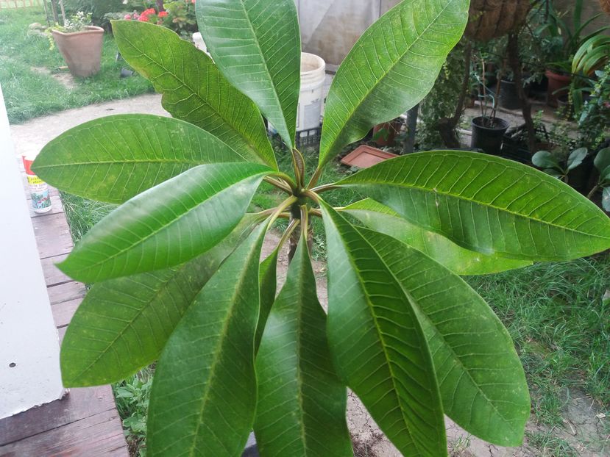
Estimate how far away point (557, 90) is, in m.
4.301
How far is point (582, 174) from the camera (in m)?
3.141
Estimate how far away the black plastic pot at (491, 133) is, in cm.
349.0
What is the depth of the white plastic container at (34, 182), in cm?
236.7
